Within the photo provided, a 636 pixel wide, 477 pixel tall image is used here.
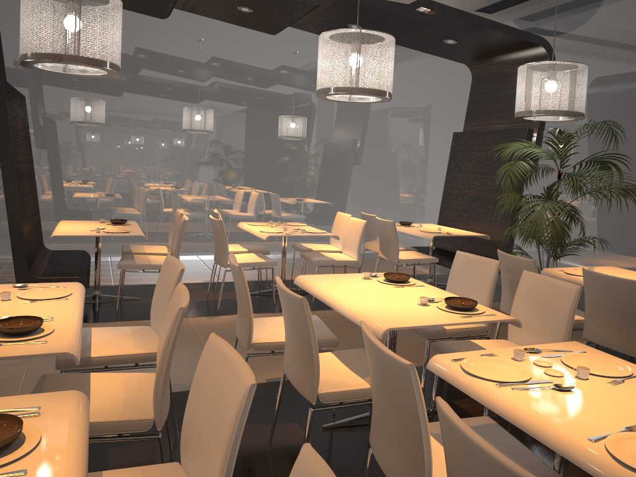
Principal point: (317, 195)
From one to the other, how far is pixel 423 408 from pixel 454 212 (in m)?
5.85

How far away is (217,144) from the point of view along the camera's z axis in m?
7.92

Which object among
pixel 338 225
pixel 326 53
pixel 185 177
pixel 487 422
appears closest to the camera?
pixel 487 422

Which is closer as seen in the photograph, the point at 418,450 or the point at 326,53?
the point at 418,450

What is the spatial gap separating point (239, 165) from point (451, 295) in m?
5.39

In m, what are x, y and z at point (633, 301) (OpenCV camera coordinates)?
(1.80, 0.61, 3.13)

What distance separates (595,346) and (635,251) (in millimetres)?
3218

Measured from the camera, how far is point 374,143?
8.87 m

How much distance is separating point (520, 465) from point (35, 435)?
147 cm

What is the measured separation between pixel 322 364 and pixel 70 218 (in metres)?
5.68

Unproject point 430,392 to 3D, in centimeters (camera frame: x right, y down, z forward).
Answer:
(72, 127, 353)

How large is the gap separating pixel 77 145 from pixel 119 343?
513 centimetres

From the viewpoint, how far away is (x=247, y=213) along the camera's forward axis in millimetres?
8155

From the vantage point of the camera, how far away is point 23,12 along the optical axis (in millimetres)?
3482

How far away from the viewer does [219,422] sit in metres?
1.47

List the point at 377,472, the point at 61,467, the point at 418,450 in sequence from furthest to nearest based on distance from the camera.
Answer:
the point at 377,472
the point at 418,450
the point at 61,467

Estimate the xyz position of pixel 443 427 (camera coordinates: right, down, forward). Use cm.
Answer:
(30, 56, 132)

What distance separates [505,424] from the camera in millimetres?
3136

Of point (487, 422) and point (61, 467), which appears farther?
point (487, 422)

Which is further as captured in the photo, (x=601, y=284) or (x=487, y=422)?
(x=601, y=284)

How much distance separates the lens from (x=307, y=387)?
93.2 inches

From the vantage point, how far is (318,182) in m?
8.55

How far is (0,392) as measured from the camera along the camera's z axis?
323cm
